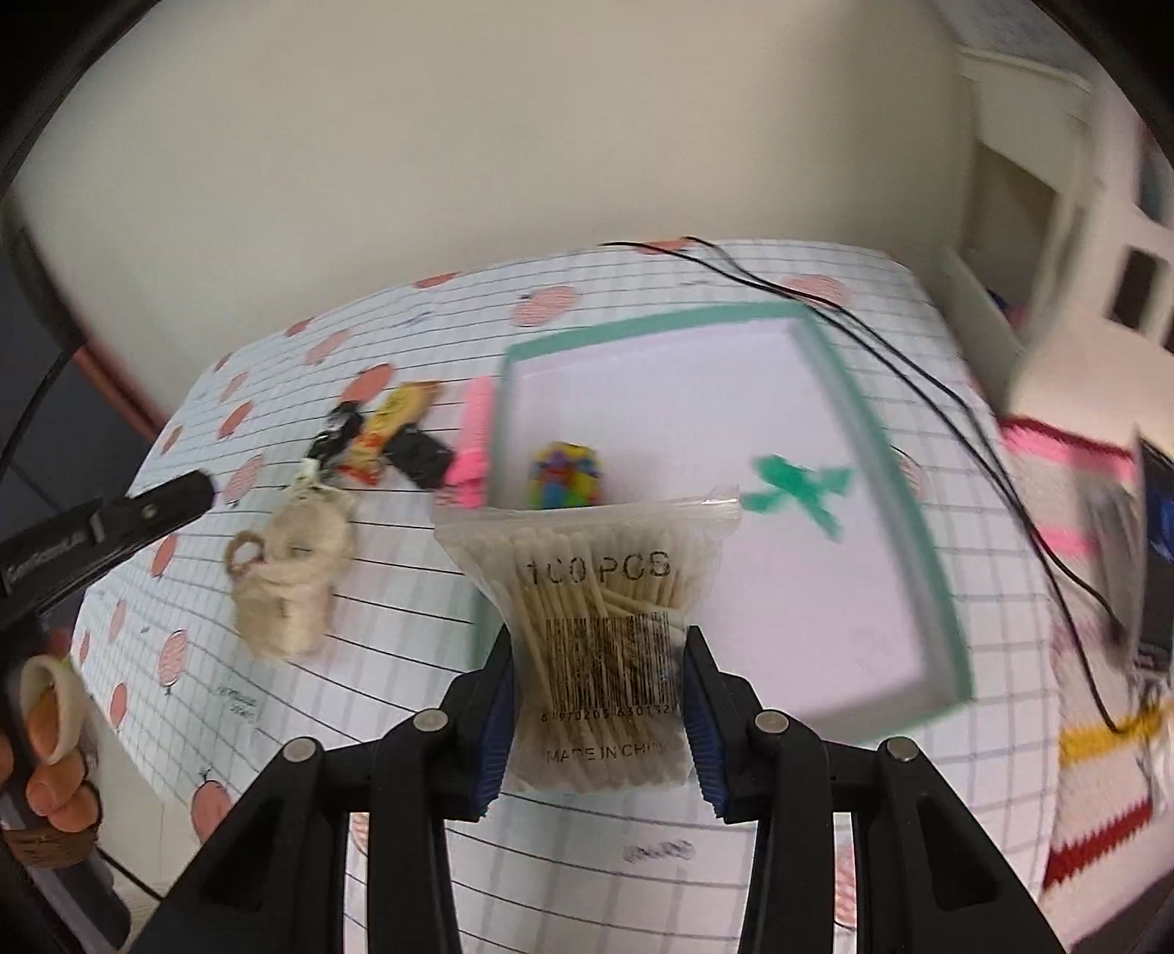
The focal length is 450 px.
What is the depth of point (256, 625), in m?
0.240
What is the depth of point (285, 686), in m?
0.248
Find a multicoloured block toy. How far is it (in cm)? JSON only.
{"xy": [564, 475], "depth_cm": 23.7}
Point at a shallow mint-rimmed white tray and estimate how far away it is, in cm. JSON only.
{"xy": [845, 634], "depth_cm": 19.4}
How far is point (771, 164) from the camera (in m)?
0.357
